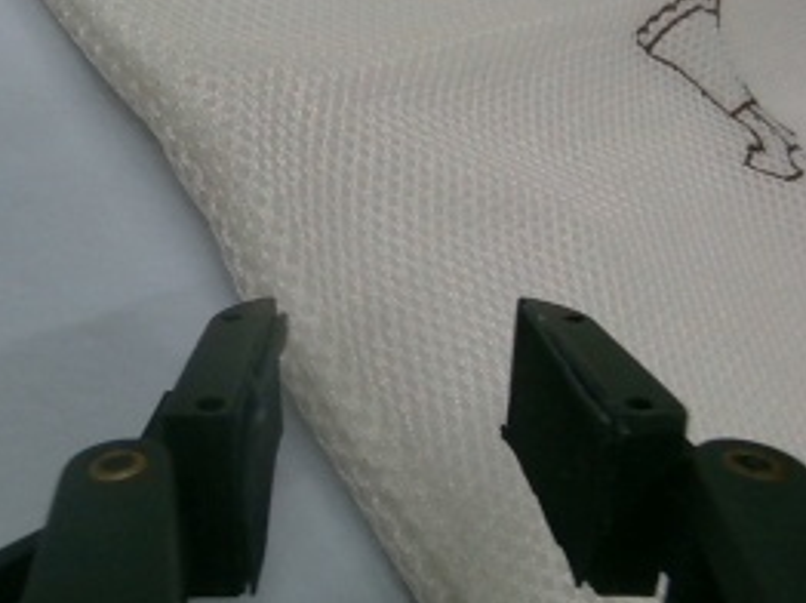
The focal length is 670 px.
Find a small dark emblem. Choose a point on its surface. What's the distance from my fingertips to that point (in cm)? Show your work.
Where the fingertips would meet: at (389, 355), depth ≈ 11.4 cm
Small dark emblem: at (721, 81), depth ≈ 23.1 cm
Ahead = object depth - fingertip depth = 23.1 - 11.4 = 11.7 cm
Right of the fingertips ≈ 12.6 cm
Down from the fingertips ≈ -8.8 cm
Distance = √(ahead² + right² + down²) = √(11.7² + 12.6² + (-8.8)²) = 19.3 cm
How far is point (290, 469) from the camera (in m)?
0.115
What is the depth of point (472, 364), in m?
0.135
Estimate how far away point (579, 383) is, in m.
0.078
